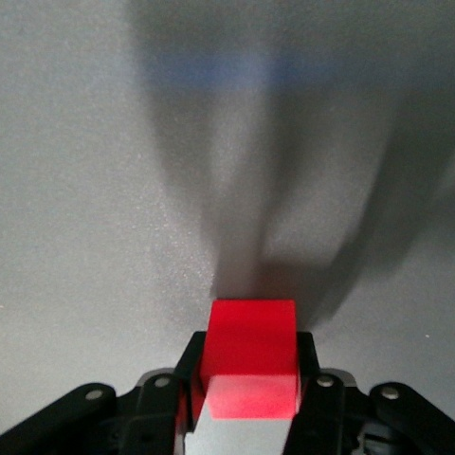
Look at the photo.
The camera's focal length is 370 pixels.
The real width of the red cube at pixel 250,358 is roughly 3.6 cm.
